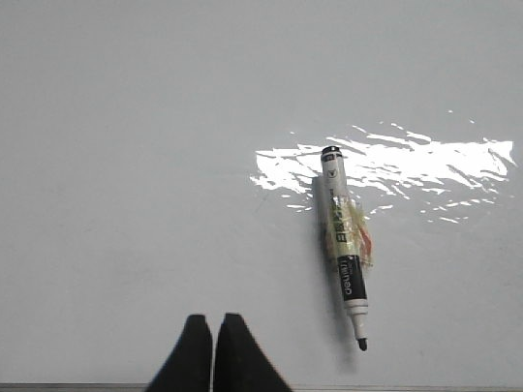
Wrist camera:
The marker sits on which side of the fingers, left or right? right
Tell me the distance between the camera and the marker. 0.298 metres
